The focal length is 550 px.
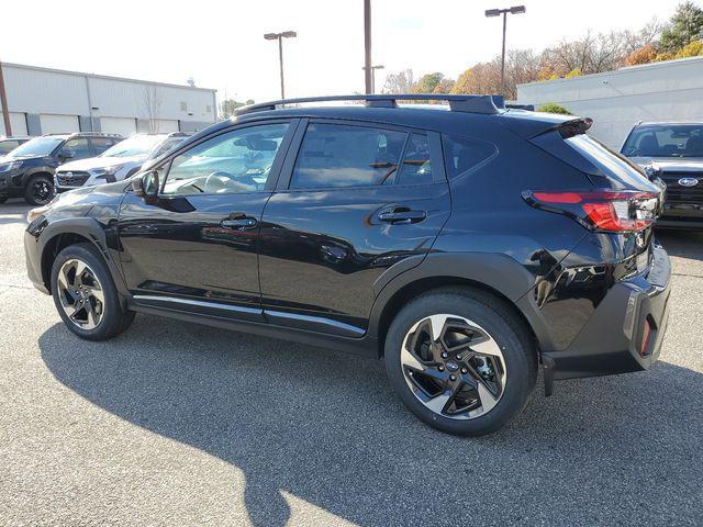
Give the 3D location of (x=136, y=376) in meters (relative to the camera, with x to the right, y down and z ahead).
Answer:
(-1.45, 0.76, 3.69)

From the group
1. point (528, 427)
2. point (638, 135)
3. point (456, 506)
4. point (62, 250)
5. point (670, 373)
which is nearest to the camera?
point (456, 506)

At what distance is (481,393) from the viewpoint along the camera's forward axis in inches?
110

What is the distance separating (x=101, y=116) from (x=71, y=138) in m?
33.1

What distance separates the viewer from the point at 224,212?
3389 mm

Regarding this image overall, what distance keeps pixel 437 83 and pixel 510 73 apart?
22573 millimetres

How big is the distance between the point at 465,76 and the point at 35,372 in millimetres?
57362

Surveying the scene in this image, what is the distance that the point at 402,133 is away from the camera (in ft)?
9.74

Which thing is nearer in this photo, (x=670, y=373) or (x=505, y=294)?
(x=505, y=294)

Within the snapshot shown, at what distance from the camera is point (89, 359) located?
13.0 ft

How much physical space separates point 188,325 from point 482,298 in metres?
2.86

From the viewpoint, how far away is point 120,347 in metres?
4.18

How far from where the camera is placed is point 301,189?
3205 mm

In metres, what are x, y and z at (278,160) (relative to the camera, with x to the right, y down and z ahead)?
(-0.45, -0.63, 3.33)

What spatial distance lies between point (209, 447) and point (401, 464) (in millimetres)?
999

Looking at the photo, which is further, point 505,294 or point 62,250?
point 62,250

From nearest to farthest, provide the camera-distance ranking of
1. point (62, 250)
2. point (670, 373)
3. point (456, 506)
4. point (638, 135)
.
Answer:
point (456, 506) < point (670, 373) < point (62, 250) < point (638, 135)

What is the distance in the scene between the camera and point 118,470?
8.70 ft

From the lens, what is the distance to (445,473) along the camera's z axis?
259 cm

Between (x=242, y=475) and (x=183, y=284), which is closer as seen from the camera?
(x=242, y=475)

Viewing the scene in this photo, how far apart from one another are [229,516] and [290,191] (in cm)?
176

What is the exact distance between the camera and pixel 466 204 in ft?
8.94

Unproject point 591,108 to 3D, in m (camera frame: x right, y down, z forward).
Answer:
(10.63, -6.88, 24.16)
